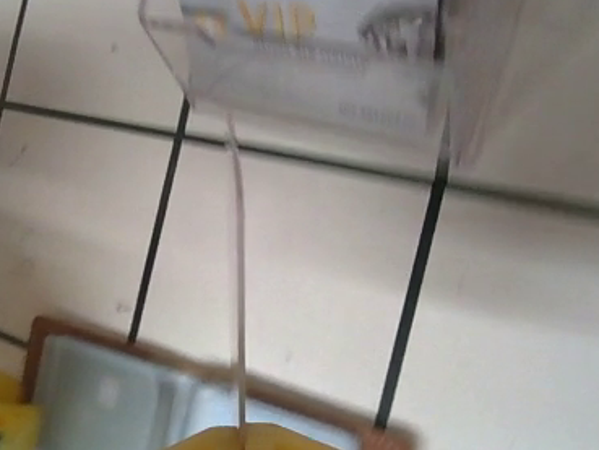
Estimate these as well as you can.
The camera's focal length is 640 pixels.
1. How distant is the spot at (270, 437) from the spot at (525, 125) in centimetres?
14.8 cm.
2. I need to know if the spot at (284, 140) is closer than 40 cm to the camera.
Yes.
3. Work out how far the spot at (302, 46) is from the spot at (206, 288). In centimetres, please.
9.3 cm.
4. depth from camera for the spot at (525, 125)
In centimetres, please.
20.1 cm.
